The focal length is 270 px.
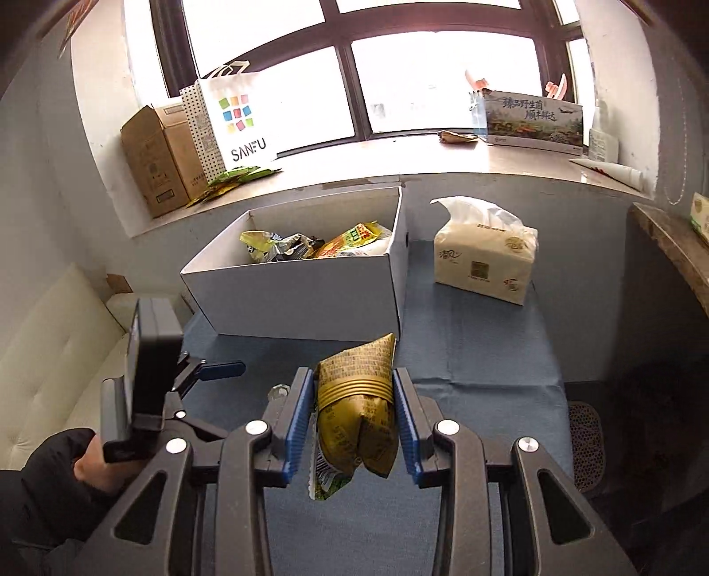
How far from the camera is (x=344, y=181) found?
1.488ft

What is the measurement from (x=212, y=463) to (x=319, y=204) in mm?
432

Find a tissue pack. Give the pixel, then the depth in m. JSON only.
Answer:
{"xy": [485, 260], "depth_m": 0.309}

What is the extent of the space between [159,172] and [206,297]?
68.7cm

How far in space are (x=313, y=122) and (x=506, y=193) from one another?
2.734 feet

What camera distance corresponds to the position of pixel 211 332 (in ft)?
1.356

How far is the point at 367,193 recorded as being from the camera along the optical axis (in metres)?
0.407

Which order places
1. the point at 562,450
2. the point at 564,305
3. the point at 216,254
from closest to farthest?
the point at 562,450 < the point at 216,254 < the point at 564,305

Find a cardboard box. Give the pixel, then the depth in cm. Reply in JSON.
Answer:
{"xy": [154, 163], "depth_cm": 63.7}

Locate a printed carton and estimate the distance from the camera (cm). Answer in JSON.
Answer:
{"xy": [532, 120], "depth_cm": 46.1}

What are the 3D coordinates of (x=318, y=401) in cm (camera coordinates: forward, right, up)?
(11.0, -1.3, -4.0)

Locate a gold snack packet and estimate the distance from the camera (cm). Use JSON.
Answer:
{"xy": [356, 406], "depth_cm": 9.6}

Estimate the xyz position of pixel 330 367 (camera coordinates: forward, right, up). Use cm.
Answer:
(11.6, -0.8, -2.6)

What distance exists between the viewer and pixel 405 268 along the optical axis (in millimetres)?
377

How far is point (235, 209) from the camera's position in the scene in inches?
21.42

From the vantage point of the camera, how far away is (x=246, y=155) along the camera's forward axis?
80.7cm

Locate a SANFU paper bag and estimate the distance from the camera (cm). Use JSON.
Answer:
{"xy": [235, 128], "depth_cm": 73.4}

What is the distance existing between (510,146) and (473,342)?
586mm

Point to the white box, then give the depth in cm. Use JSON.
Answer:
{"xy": [305, 292], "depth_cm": 29.7}

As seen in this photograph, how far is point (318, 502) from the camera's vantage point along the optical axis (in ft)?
0.648

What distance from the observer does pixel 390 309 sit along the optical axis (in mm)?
288

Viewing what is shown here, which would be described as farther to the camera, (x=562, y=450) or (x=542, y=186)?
(x=542, y=186)

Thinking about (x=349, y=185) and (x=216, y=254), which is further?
(x=349, y=185)
